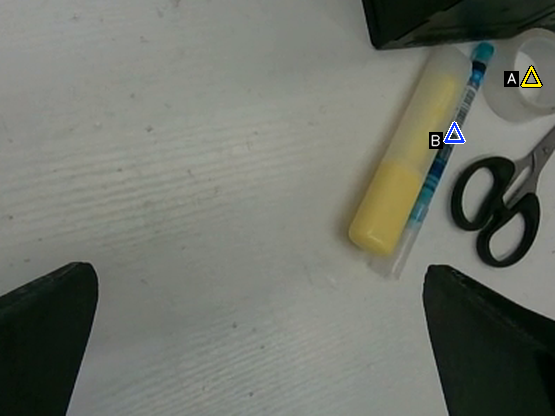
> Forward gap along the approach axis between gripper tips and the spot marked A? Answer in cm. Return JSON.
{"answer_cm": 17.0}
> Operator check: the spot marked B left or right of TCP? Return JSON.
{"answer": "right"}
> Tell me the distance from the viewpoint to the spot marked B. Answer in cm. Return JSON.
{"answer_cm": 28.0}
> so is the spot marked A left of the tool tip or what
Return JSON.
{"answer": false}
